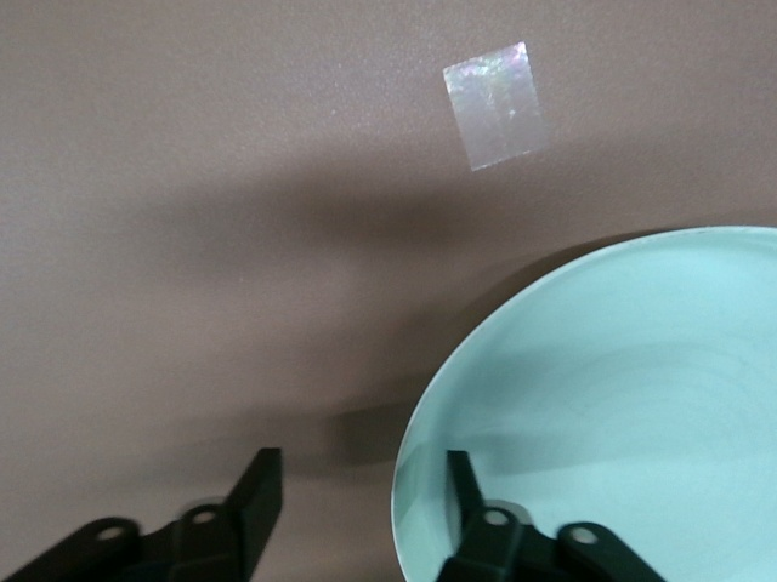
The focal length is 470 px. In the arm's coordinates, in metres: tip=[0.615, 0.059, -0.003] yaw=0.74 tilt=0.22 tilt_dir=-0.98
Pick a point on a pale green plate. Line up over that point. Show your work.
Pale green plate: pixel (611, 400)
Spot straight below the gripper: (363, 465)
Offset right in the picture ~ 0.086 m
Offset up in the picture ~ 0.024 m
Picture right, in the arm's axes = (cos(yaw), sin(yaw)) = (cos(0.74), sin(0.74)) = (0.738, 0.674)
Picture up, in the arm's axes = (-sin(yaw), cos(yaw)) = (-0.674, 0.738)
Move = offset right * picture right + offset up * picture up = 0.086 * (0.738, 0.674) + 0.024 * (-0.674, 0.738) = (0.047, 0.076) m
Goal = tip + move = (0.615, 0.059) + (0.047, 0.076) = (0.662, 0.135) m
Length of the move = sqrt(0.047**2 + 0.076**2) = 0.089 m
Lined up before moving (within 0.02 m)? 0.089 >= 0.02, so no
